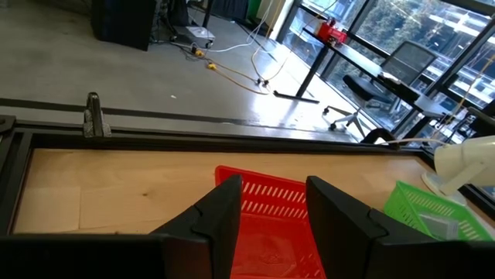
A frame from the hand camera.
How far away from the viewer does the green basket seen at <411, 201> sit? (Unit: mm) Approximately 413 mm
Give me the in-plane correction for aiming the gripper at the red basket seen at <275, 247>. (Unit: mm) Right by 18 mm, down by 149 mm
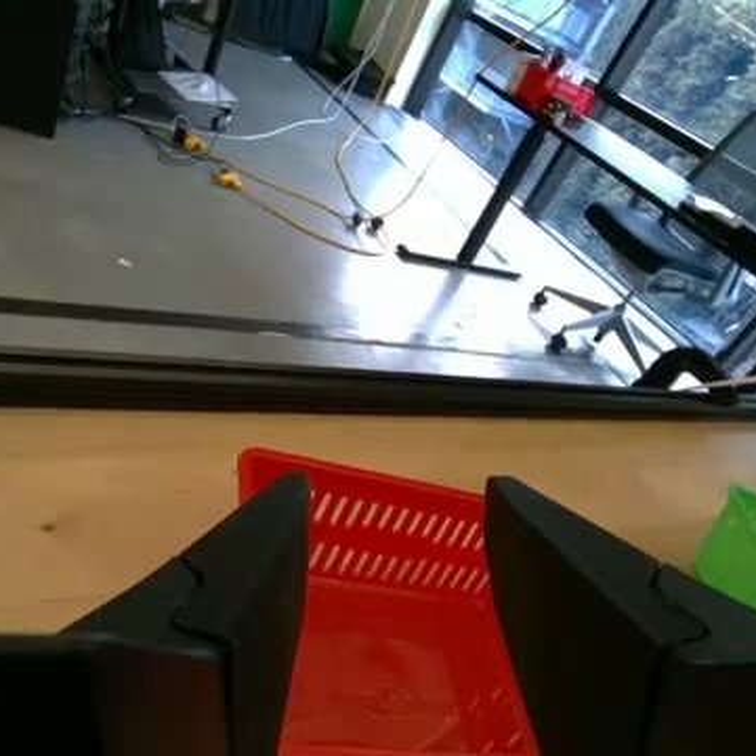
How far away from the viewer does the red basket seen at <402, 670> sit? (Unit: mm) Approximately 277 mm
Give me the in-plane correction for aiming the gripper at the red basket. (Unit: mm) Right by 18 mm, down by 149 mm
